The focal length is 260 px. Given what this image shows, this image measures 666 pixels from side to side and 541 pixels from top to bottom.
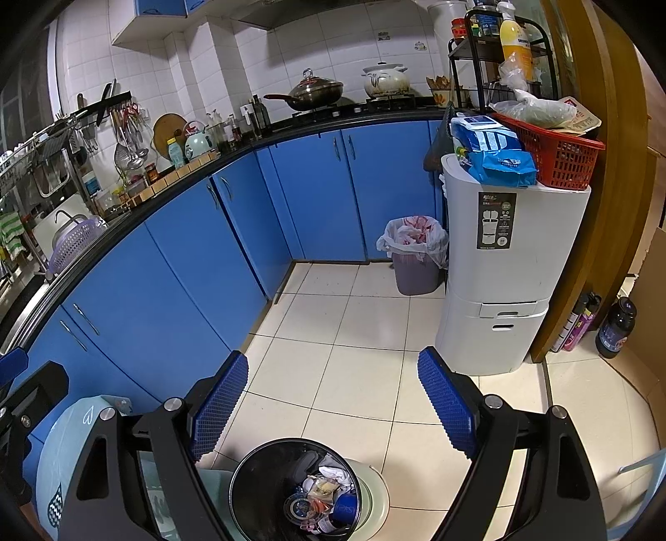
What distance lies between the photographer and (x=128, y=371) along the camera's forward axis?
0.558 metres

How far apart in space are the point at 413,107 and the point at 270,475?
145.1 centimetres

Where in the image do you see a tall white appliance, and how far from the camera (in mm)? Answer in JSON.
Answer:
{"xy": [504, 271], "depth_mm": 495}

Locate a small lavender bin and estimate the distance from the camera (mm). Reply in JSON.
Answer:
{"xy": [416, 273], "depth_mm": 1076}

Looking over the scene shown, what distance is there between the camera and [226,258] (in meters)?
1.009

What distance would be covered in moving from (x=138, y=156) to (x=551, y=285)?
174.4 centimetres

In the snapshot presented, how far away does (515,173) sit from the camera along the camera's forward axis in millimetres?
322

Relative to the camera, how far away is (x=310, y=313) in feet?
4.060

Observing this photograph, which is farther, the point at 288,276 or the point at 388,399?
the point at 288,276

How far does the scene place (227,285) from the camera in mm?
1017

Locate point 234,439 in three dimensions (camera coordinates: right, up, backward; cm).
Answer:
(-37.3, -59.6, -79.2)

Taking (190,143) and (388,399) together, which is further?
(190,143)

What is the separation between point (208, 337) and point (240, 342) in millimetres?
207

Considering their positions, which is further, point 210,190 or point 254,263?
point 254,263

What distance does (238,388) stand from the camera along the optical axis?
10.4cm

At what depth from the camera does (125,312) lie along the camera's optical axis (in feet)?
1.862

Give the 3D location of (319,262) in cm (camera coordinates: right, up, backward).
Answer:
(-7.6, 12.3, -154.1)

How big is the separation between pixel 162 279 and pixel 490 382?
1.191 metres

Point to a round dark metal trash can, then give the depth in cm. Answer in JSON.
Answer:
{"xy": [258, 462], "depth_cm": 36.1}

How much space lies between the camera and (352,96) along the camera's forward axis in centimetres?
125.2
